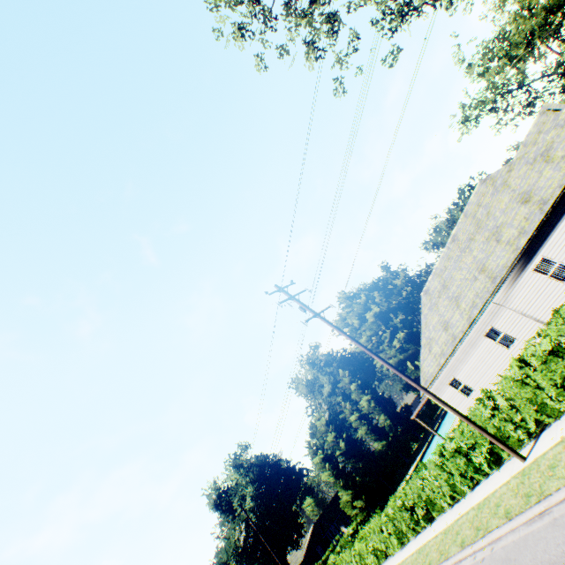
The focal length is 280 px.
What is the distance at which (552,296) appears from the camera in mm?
15336

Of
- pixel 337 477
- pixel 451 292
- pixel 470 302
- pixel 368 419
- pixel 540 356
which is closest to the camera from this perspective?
pixel 540 356

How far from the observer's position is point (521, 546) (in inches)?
276

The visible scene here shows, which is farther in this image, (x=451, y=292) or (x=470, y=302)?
(x=451, y=292)

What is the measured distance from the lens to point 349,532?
1407 inches

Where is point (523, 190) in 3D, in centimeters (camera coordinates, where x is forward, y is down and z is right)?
(1602, -523, 1364)

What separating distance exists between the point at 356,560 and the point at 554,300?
22534 millimetres

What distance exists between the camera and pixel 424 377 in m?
22.7

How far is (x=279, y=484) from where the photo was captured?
165ft

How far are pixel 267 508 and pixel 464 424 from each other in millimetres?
46598

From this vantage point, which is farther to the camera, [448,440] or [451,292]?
[451,292]

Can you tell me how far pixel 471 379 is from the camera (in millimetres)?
19719

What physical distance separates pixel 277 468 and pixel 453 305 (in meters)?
50.3

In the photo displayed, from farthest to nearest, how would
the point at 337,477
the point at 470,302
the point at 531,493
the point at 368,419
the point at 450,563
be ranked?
the point at 368,419
the point at 337,477
the point at 470,302
the point at 450,563
the point at 531,493

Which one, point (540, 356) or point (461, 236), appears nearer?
point (540, 356)

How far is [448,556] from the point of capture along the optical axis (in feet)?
32.9

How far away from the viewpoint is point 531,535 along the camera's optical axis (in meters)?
6.95

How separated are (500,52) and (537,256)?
2492 cm

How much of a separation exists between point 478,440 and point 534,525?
4.26 metres

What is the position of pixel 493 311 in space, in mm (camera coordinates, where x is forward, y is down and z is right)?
(17500, 1777, 13098)

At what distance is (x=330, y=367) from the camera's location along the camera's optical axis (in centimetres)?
6219

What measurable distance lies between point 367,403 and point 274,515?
2382 centimetres

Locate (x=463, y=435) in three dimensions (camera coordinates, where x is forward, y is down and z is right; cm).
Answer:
(1144, 620, 731)
